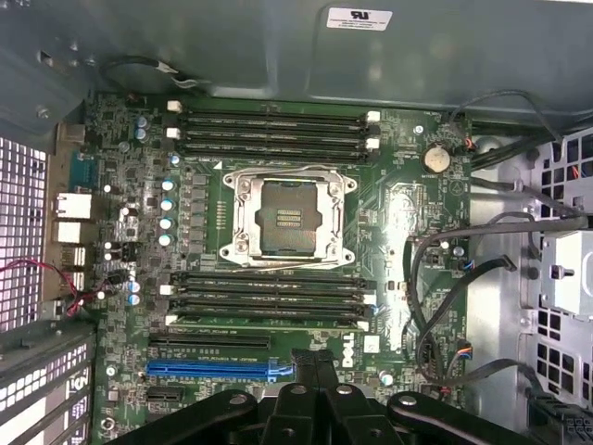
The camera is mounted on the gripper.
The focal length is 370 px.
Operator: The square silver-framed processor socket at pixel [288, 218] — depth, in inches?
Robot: 11.1 inches
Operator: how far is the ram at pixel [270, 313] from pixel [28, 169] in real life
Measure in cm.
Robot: 18.9 centimeters
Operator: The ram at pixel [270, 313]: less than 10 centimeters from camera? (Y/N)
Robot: N
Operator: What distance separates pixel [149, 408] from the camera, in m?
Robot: 0.278 meters
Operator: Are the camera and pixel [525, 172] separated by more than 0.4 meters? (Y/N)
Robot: N
